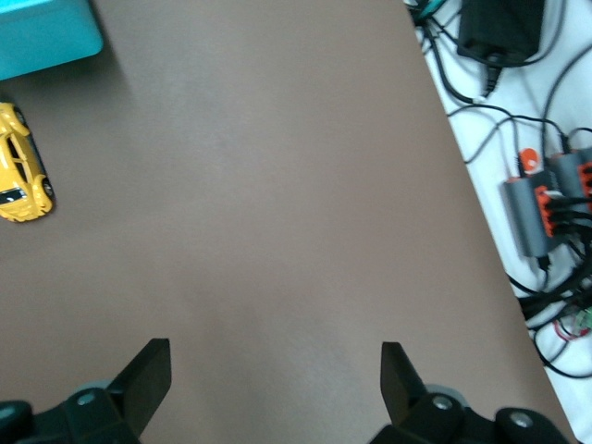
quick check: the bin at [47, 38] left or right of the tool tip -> left
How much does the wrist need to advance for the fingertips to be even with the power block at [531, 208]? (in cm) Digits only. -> 24.9
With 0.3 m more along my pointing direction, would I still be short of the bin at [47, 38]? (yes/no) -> No
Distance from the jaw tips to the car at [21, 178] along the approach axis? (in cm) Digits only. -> 15.2
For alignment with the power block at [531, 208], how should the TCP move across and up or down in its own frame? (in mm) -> 276 to the right, then 61 up
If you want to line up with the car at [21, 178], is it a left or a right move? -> left
